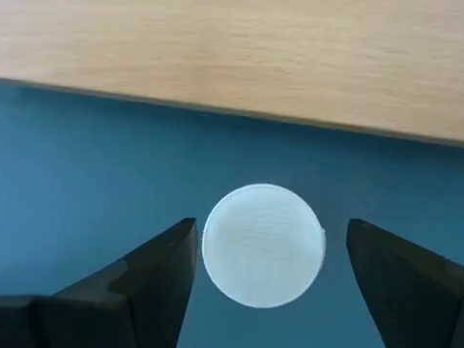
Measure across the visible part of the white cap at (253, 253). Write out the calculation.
Physical size ≈ 4.6 cm
Endpoints: (219, 289), (304, 203)
Size in the image = sqrt((304 - 219)^2 + (289 - 203)^2) = 121 px
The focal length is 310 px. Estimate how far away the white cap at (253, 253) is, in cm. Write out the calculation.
Distance from the camera = focal length * physical size / size in the image = 310 * 4.6 / 121 = 11.8 cm
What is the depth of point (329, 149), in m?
0.176
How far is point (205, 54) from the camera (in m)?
0.139
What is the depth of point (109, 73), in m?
0.143
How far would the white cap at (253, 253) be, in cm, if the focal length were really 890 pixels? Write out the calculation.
Distance from the camera = focal length * physical size / size in the image = 890 * 4.6 / 121 = 33.8 cm
